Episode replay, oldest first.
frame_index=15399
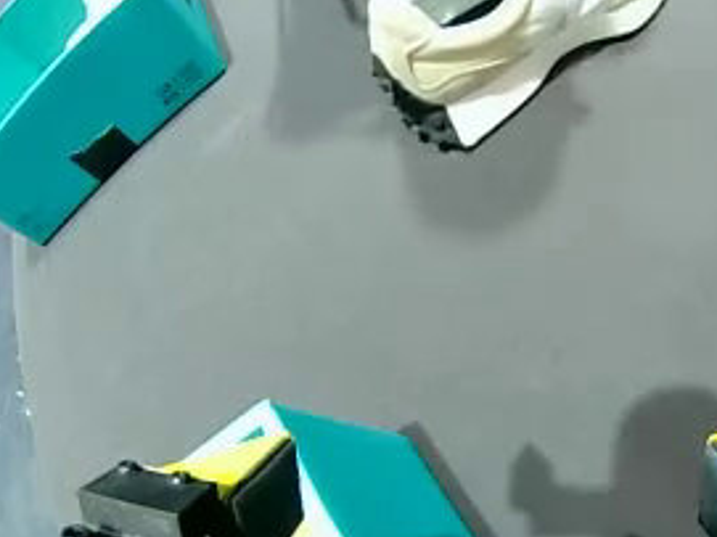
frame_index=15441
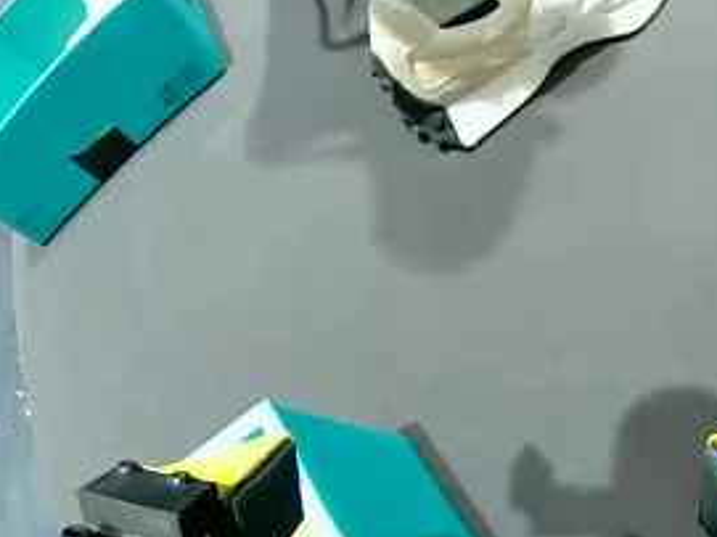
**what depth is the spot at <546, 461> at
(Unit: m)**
0.285 metres.

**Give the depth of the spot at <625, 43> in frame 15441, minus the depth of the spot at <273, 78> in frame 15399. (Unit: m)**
-0.144 metres.

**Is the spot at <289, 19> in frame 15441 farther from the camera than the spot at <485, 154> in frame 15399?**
Yep.

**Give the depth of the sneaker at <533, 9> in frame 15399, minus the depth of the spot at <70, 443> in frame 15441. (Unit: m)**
-0.151 metres.

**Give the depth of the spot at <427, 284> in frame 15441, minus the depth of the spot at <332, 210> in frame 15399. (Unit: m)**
-0.055 metres.

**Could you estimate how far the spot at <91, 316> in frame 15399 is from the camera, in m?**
0.500 metres.

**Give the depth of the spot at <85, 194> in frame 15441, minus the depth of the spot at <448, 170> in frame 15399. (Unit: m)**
0.182 metres.

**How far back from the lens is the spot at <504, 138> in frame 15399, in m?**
0.368 metres.

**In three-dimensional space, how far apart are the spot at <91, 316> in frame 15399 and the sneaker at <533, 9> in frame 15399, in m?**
0.462 metres.

